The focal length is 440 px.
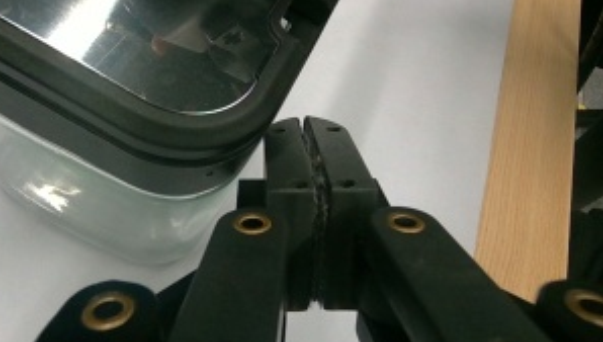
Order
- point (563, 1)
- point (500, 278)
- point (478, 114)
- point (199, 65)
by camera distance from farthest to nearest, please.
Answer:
point (563, 1)
point (478, 114)
point (500, 278)
point (199, 65)

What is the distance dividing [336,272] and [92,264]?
89 mm

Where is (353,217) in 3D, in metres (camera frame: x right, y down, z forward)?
(0.009, 0.008, 0.079)

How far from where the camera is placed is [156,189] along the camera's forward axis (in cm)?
7.9

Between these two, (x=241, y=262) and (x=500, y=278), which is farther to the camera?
(x=500, y=278)

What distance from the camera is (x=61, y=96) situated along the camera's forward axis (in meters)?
0.065

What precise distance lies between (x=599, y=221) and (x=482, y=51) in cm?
15.4

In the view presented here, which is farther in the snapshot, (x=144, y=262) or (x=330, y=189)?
(x=144, y=262)

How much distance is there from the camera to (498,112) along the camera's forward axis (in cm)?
23.5

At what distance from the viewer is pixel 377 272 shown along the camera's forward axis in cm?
6.9

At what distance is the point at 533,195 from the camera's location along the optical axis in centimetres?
21.8

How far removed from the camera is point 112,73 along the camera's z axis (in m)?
0.067

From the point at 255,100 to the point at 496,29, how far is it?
0.780 feet

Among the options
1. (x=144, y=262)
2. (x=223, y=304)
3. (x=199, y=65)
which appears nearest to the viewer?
(x=223, y=304)

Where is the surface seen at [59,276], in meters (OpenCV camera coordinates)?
(-0.073, 0.032, 0.128)

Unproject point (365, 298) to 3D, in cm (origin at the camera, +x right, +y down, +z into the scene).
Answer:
(1.1, 2.3, 8.1)

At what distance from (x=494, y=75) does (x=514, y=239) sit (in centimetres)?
9.5

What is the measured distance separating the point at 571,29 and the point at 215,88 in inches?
11.85

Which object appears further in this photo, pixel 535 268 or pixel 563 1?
pixel 563 1

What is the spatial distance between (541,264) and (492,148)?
0.057 metres

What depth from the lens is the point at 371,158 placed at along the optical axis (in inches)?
7.54

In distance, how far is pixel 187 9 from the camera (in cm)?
7.8

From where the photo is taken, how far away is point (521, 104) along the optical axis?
24.4 centimetres
